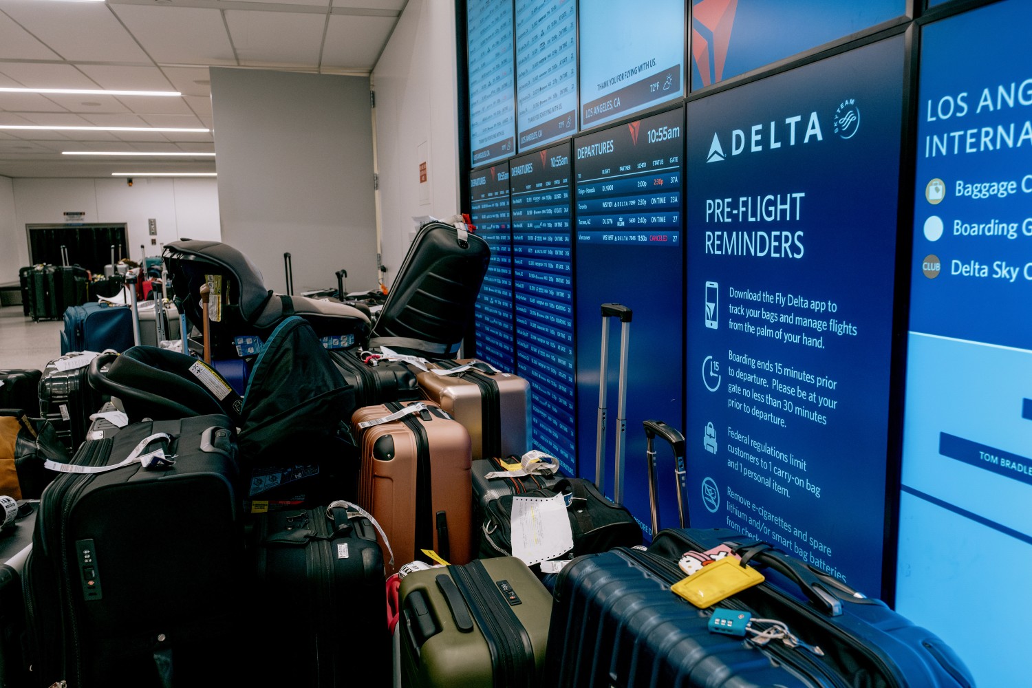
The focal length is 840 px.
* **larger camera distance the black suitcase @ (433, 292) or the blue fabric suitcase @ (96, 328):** the blue fabric suitcase
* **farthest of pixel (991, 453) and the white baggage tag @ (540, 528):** the white baggage tag @ (540, 528)
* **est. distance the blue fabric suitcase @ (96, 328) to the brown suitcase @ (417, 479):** 3.02 metres
